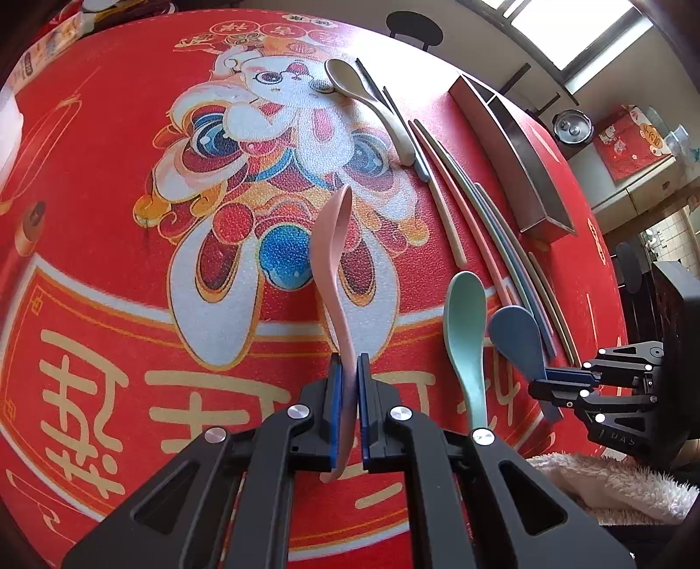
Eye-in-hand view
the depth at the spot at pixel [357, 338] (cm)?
About 14.5 cm
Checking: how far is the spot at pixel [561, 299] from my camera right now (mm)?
About 244 mm
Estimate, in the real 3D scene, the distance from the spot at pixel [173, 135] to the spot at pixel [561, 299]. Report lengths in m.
About 0.411 m
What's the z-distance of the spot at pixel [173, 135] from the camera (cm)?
About 14.1 cm
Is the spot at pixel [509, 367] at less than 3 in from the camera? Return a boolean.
False
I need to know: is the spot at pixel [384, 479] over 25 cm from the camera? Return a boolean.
False
